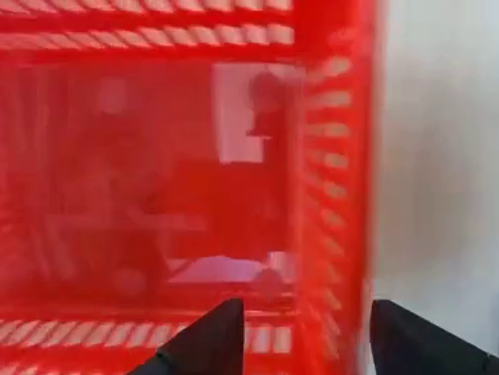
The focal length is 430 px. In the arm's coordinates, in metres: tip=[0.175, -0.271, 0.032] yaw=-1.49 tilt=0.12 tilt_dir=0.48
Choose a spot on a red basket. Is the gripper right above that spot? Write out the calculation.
Red basket: pixel (107, 146)
Where the gripper would land: (312, 276)
Error right in the image ≈ -0.071 m
Error up in the image ≈ 0.043 m
Image right, in the arm's axes = (cos(yaw), sin(yaw)) = (cos(-1.49), sin(-1.49)) = (0.081, -0.997)
Image up, in the arm's axes = (-sin(yaw), cos(yaw)) = (0.997, 0.081)
Move = error right × image right + error up × image up = -0.071 × (0.081, -0.997) + 0.043 × (0.997, 0.081) = (0.037, 0.074) m
Target = tip + move = (0.175, -0.271) + (0.037, 0.074) = (0.212, -0.197) m
Distance to move = √(0.037² + 0.074²) = 0.083 m
Lined up (within 0.02 m)? 0.083 ≥ 0.02, so no
